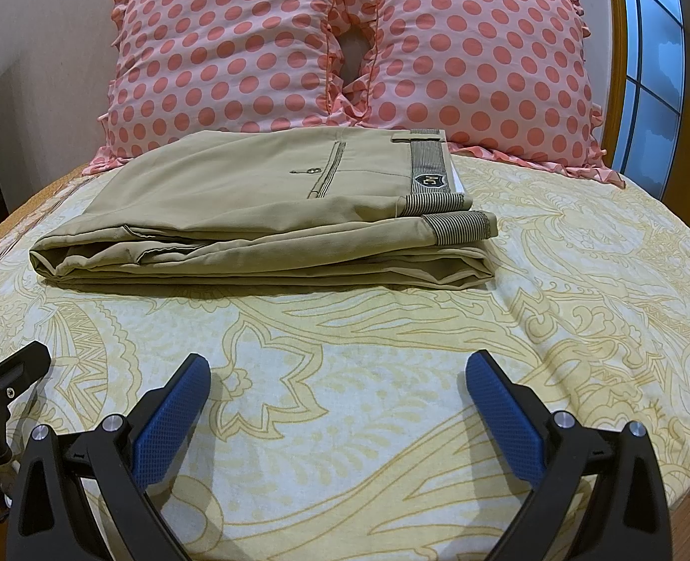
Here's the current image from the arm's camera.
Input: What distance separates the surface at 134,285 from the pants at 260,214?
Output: 9.1 cm
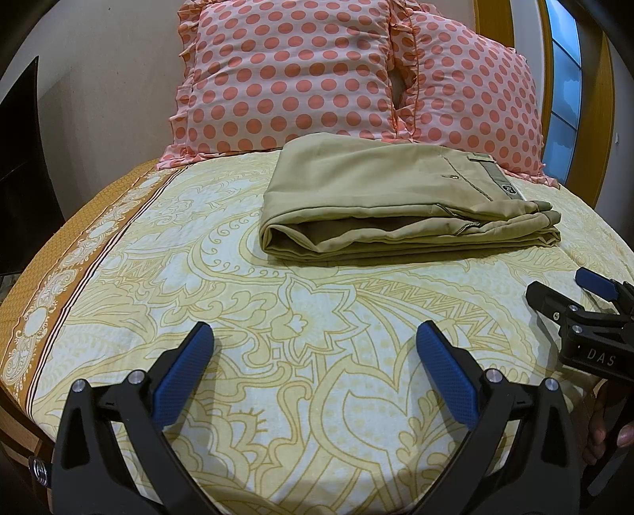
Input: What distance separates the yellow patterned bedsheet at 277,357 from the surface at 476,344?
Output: 10.3 cm
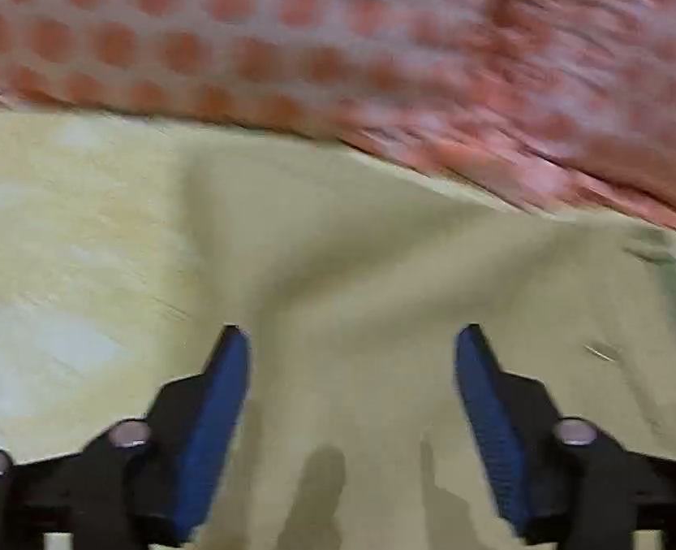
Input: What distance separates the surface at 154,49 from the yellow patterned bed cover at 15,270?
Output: 15.7 cm
